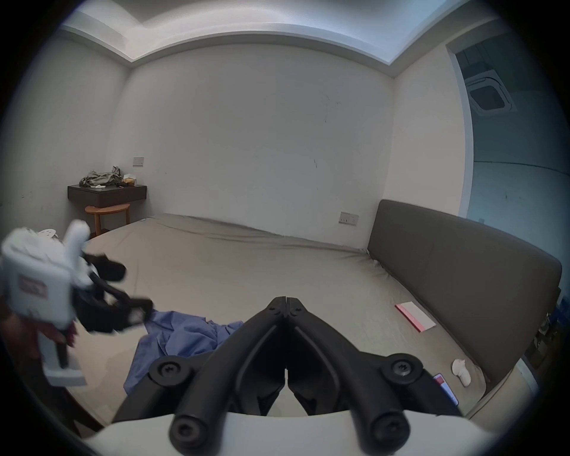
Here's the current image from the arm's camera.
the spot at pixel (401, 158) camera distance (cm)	112
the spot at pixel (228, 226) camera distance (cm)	135
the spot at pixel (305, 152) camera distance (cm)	130
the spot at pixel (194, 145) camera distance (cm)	125
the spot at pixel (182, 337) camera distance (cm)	28
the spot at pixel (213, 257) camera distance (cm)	85
